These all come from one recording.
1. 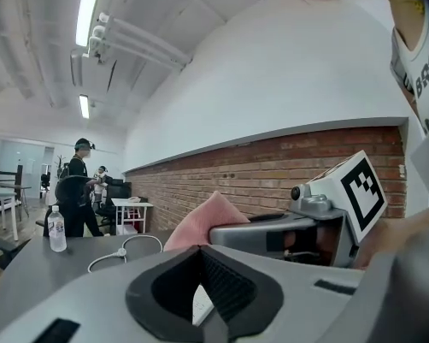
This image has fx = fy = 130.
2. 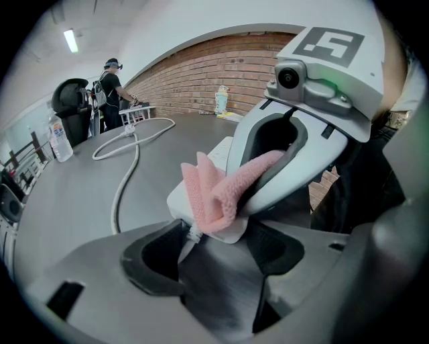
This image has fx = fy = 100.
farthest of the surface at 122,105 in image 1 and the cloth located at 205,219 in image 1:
the surface at 122,105 in image 1
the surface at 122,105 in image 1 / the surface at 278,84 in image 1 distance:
12.8 feet
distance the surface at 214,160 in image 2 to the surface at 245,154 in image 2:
0.2 feet
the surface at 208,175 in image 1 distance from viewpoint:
3.9 feet
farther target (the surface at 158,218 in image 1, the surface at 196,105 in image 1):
the surface at 158,218 in image 1
